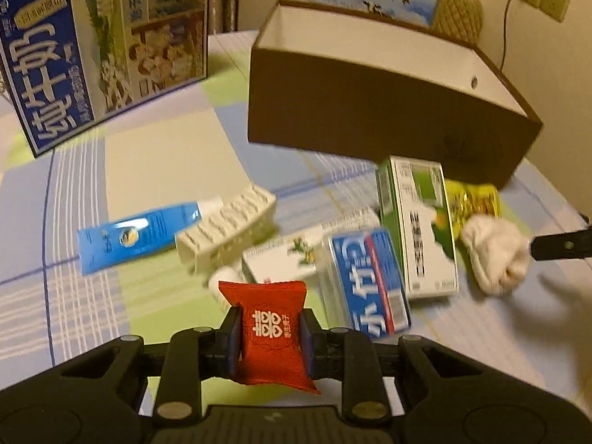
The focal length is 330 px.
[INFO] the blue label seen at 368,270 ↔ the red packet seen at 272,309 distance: 0.100 meters
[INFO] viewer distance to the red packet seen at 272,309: 0.152 meters
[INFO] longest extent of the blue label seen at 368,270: 0.076 meters
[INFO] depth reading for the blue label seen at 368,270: 0.224 meters
